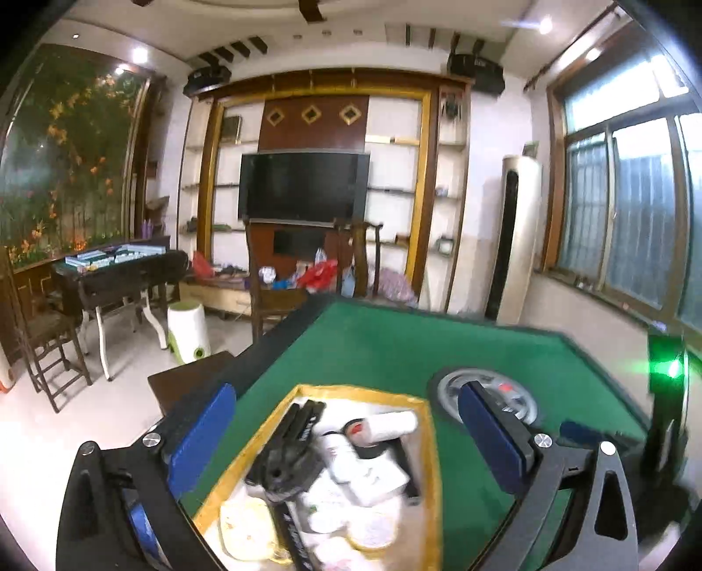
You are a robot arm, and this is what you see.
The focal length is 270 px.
what depth is the tall white air conditioner at pixel [518, 237] at
Tell me briefly. Answer: Around 1.75 m.
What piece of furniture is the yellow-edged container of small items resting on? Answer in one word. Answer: Table
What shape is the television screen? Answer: A wide rectangle
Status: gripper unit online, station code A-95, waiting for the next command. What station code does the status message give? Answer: A-95
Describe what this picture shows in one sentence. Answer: Two gripper jaws with blue pads reach toward a yellow-rimmed box of bottles and other small items on a green-topped table, in a room with a television, shelves and large windows.
